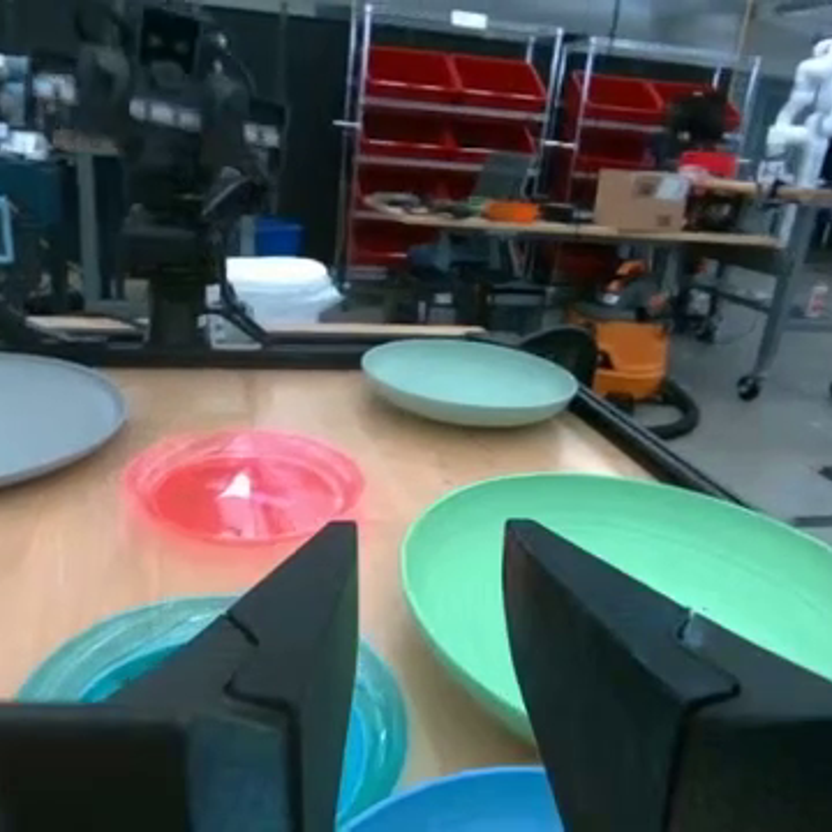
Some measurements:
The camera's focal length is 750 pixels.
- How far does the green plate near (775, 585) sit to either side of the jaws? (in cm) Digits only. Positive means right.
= 21.8
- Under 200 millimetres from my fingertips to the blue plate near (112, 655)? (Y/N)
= N
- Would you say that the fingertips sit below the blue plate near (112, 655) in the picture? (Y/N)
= N
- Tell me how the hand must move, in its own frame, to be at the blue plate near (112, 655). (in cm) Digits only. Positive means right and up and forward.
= [-12.0, -16.0, 18.3]
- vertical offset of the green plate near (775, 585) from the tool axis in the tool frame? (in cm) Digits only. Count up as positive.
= -16.8
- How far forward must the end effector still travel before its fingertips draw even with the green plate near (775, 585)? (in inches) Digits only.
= 9.9
